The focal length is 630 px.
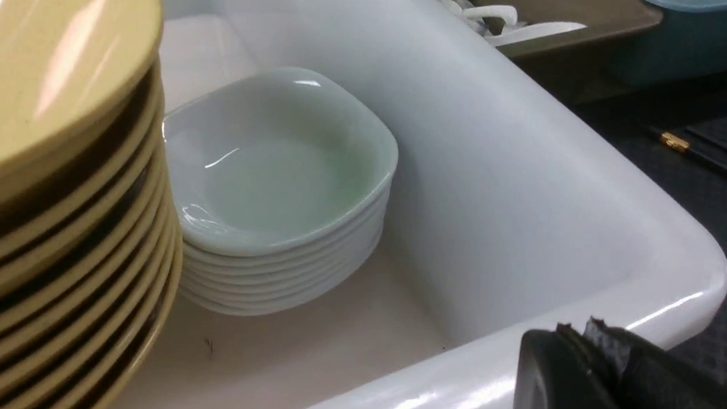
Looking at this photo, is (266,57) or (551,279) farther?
(266,57)

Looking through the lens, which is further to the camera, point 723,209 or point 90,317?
point 723,209

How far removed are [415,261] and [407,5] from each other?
0.469 ft

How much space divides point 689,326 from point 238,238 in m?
0.183

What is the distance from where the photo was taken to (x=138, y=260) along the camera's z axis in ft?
0.708

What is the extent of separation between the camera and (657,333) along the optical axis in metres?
0.197

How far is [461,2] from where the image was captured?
1.912ft

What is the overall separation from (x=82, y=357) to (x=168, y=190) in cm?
8.1

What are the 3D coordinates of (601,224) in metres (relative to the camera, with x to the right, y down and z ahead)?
(0.086, 0.007, 0.234)

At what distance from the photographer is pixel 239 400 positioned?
1.054ft

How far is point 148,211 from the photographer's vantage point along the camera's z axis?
0.732ft

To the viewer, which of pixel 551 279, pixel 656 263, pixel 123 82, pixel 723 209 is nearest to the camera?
pixel 123 82

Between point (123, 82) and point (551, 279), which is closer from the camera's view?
point (123, 82)

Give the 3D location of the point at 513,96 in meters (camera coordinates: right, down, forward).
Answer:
(0.062, -0.045, 0.266)

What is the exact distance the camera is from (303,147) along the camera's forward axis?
36.2 cm

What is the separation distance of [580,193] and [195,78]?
0.362 meters

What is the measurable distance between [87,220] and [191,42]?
0.402 metres

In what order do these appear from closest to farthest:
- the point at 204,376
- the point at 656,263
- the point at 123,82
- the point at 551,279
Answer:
the point at 123,82 → the point at 656,263 → the point at 551,279 → the point at 204,376

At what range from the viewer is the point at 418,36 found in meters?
0.307

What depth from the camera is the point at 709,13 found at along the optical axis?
1.555ft

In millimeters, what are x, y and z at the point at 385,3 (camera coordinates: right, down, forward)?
(11, -102, 325)

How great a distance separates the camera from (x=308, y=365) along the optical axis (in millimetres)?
340

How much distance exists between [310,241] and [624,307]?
0.139m
